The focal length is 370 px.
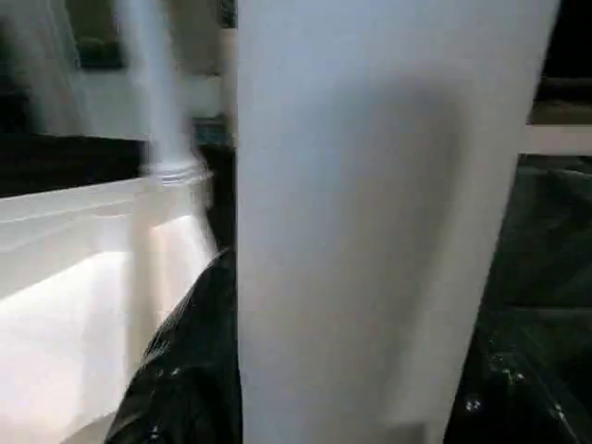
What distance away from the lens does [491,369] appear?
0.063 m

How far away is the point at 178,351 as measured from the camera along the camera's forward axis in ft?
0.199

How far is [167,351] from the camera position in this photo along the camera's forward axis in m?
0.060

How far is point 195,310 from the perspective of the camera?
2.72 inches

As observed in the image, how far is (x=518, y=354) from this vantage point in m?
0.063

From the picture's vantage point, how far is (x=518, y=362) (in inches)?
2.45

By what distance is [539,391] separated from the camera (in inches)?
2.32
